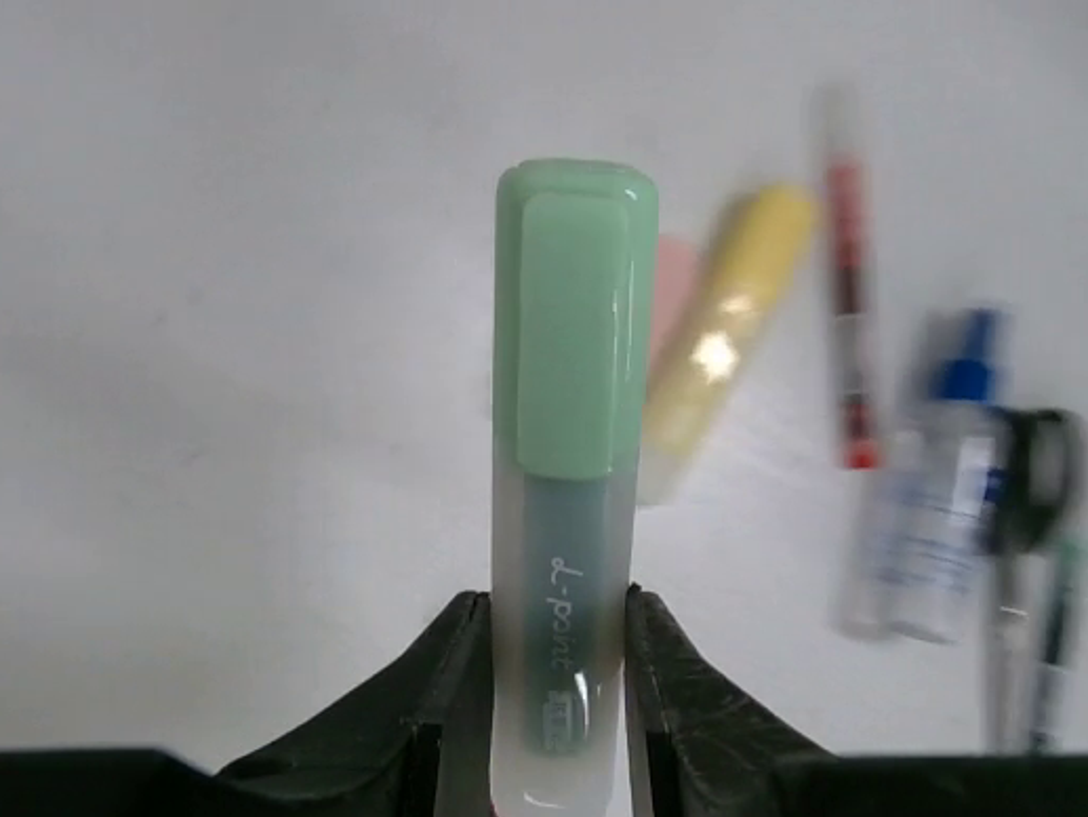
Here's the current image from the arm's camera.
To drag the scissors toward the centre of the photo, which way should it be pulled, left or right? Left.
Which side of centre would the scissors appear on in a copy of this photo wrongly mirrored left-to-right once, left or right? Left.
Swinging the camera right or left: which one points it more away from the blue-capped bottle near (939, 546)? Left.
